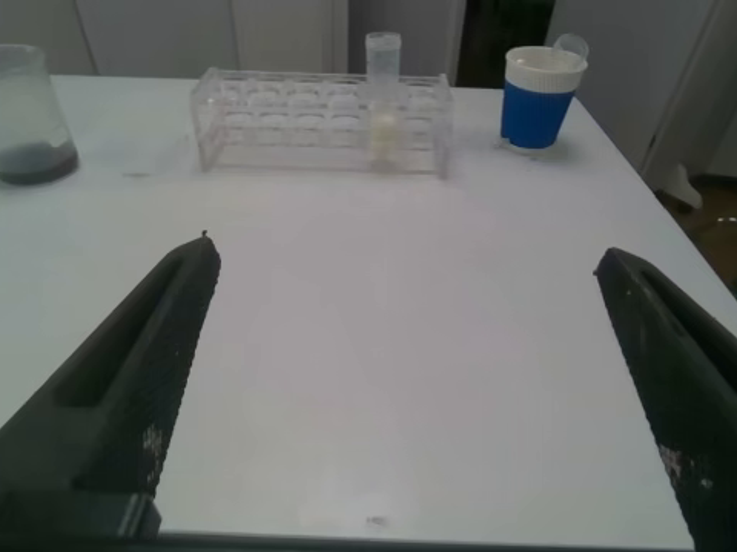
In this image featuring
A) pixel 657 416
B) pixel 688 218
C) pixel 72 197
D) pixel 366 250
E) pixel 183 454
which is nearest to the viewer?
pixel 657 416

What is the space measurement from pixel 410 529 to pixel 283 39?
1.190 metres

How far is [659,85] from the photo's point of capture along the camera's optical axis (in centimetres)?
146.7

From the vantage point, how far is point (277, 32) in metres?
1.193

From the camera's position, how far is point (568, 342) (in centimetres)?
32.6

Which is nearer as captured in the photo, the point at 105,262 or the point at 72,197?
the point at 105,262

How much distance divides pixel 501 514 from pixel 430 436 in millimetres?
52

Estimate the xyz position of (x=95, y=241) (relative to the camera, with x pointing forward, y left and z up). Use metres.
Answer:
(0.395, 0.217, 0.028)

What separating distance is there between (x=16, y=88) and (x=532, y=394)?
46.3 cm

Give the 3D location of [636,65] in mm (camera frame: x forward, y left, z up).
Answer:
(1460, -787, 620)

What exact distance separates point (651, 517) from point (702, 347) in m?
0.200

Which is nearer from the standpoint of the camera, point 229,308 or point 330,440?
point 330,440

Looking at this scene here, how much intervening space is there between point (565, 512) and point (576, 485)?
0.017 metres

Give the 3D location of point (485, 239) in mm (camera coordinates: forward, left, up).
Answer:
(410, -96, 30)

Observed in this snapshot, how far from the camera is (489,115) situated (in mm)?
605

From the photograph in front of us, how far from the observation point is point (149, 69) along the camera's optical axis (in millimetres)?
1378

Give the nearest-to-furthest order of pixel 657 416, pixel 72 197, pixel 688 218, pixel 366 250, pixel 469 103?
1. pixel 657 416
2. pixel 366 250
3. pixel 72 197
4. pixel 469 103
5. pixel 688 218

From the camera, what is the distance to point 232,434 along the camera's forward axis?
0.270 meters

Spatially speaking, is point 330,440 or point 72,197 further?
point 72,197

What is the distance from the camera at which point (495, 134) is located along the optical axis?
0.563 m

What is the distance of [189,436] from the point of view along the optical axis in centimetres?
26.9

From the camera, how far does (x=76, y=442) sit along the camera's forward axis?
6.9cm

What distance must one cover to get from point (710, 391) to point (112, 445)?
0.309 feet
